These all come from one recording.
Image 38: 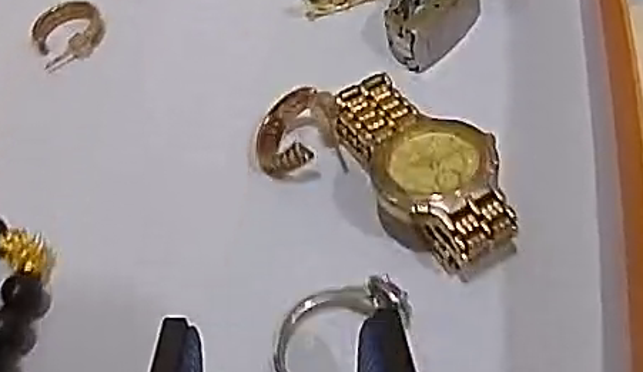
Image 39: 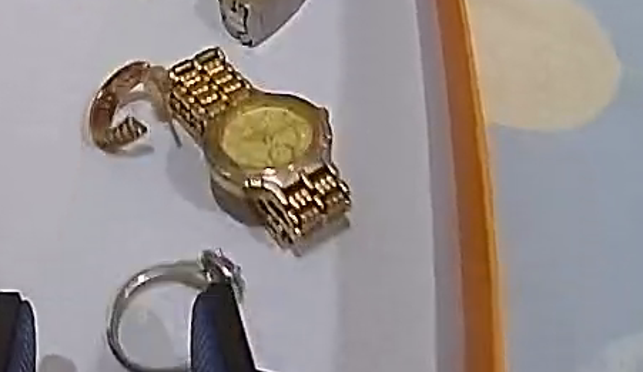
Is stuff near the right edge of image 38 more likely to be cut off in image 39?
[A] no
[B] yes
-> A
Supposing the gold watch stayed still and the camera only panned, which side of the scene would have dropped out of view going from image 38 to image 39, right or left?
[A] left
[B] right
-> A
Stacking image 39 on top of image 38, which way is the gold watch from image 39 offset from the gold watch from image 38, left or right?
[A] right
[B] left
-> B
